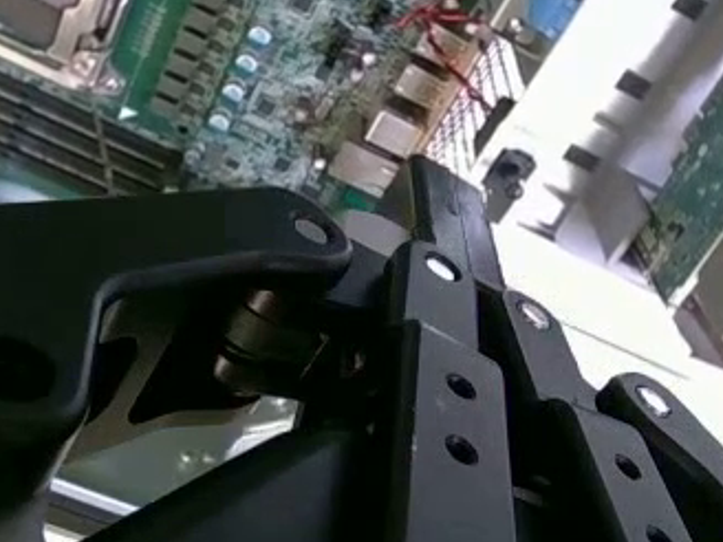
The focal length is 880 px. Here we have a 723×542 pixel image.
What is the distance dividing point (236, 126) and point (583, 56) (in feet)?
0.659

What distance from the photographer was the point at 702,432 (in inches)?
4.42

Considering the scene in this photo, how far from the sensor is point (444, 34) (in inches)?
12.55

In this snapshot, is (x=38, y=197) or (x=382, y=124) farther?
(x=38, y=197)

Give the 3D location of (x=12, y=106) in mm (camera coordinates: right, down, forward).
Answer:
(-142, -67, 358)

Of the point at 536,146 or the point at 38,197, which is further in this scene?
the point at 38,197

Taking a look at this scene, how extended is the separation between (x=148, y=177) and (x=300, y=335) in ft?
0.923

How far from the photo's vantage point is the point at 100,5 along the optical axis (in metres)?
0.330

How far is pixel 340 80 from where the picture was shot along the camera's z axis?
13.63 inches

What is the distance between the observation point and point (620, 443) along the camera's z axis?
95mm

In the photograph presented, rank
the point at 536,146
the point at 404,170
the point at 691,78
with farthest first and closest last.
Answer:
1. the point at 691,78
2. the point at 536,146
3. the point at 404,170

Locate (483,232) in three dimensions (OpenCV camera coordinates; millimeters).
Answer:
(20, -6, 142)

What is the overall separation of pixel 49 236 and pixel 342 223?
1.95 inches

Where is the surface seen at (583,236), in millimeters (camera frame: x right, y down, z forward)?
(104, -16, 404)

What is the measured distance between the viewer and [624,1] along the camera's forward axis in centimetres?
17.8

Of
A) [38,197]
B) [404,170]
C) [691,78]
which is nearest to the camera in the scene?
[404,170]

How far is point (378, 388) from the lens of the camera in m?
0.095

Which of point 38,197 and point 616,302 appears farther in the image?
point 616,302

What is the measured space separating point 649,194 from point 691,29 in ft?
0.232

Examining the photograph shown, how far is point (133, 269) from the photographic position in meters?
0.087

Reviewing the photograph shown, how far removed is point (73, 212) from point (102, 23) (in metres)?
0.269

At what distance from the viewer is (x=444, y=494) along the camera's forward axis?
74 mm

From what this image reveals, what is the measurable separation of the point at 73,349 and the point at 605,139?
0.339 metres
